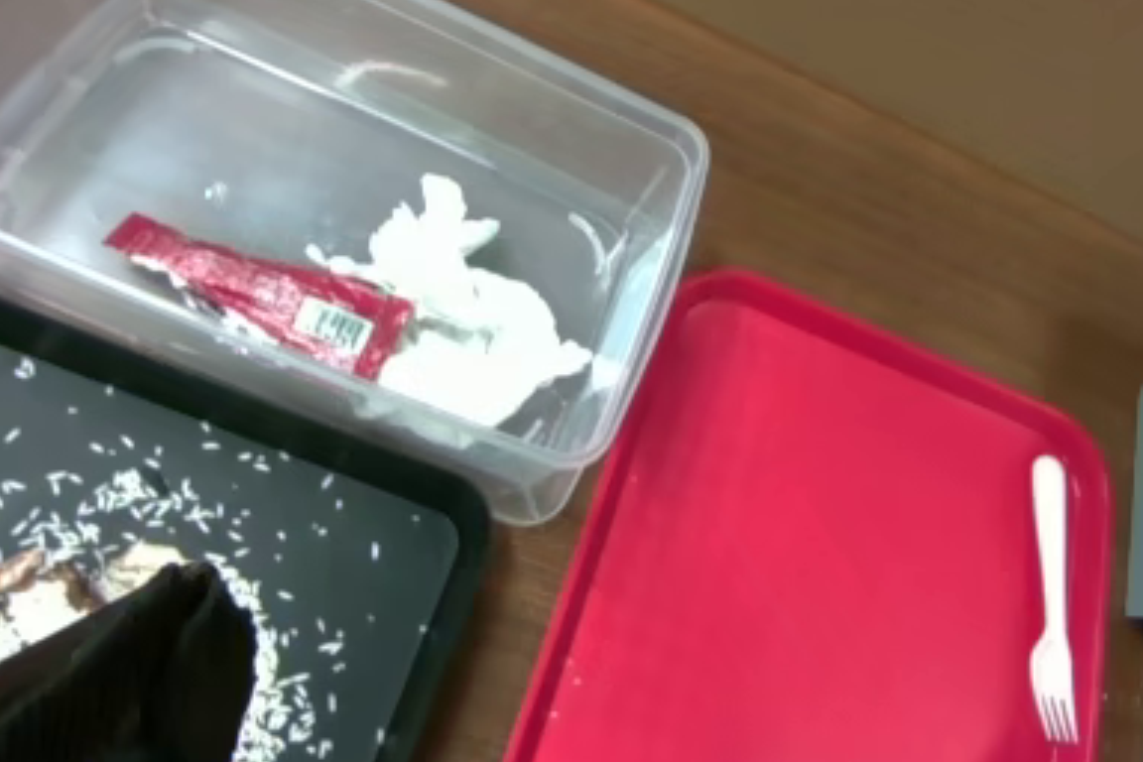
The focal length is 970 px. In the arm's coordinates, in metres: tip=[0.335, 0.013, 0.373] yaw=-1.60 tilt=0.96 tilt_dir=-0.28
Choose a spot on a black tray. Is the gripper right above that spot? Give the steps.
Black tray: pixel (358, 534)
Spot straight below the gripper: (413, 715)
Gap right in the picture ≈ -0.034 m
Gap up in the picture ≈ 0.075 m
Picture right, in the arm's axes = (cos(yaw), sin(yaw)) = (cos(-1.60), sin(-1.60)) = (-0.029, -1.000)
Picture up, in the arm's axes = (-sin(yaw), cos(yaw)) = (1.000, -0.029)
Move = gap right × picture right + gap up × picture up = -0.034 × (-0.029, -1.000) + 0.075 × (1.000, -0.029) = (0.076, 0.032) m
Target = tip + move = (0.335, 0.013) + (0.076, 0.032) = (0.411, 0.045) m
Length of the move = √(0.076² + 0.032²) = 0.082 m
Lined up (within 0.02 m)? 0.082 ≥ 0.02, so no
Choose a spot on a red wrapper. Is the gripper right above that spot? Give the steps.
Red wrapper: pixel (325, 314)
Spot straight below the gripper: (413, 715)
Gap right in the picture ≈ -0.064 m
Gap up in the picture ≈ 0.166 m
Picture right, in the arm's axes = (cos(yaw), sin(yaw)) = (cos(-1.60), sin(-1.60)) = (-0.029, -1.000)
Picture up, in the arm's axes = (-sin(yaw), cos(yaw)) = (1.000, -0.029)
Move = gap right × picture right + gap up × picture up = -0.064 × (-0.029, -1.000) + 0.166 × (1.000, -0.029) = (0.168, 0.059) m
Target = tip + move = (0.335, 0.013) + (0.168, 0.059) = (0.503, 0.072) m
Length of the move = √(0.168² + 0.059²) = 0.178 m
Lined up (within 0.02 m)? 0.178 ≥ 0.02, so no
